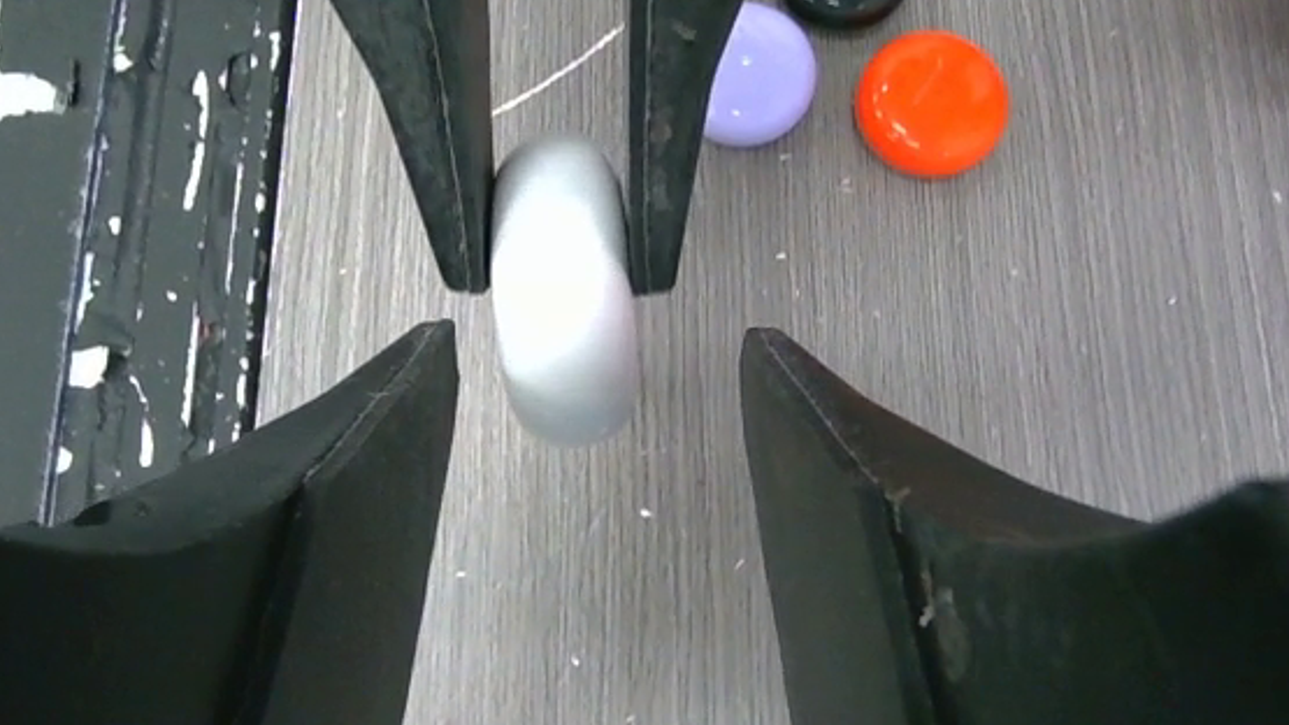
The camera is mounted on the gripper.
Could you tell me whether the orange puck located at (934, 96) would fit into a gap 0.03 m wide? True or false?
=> False.
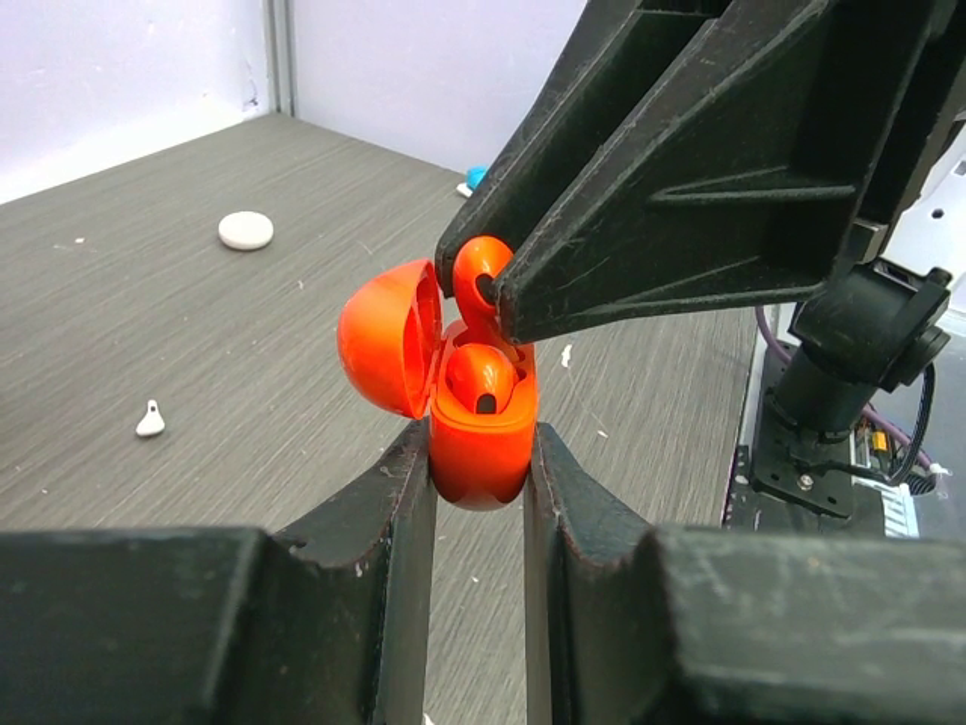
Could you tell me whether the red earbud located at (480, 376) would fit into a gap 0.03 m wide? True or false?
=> True.
